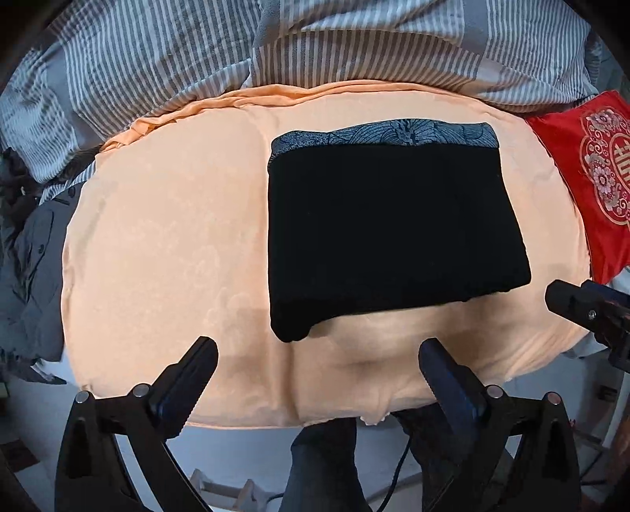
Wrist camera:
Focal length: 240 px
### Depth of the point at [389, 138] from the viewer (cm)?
22.1

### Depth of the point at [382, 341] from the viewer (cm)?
24.9

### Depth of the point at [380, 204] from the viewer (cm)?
20.8

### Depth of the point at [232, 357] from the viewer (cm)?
24.9

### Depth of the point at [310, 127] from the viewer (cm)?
33.5

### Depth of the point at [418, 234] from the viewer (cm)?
20.1

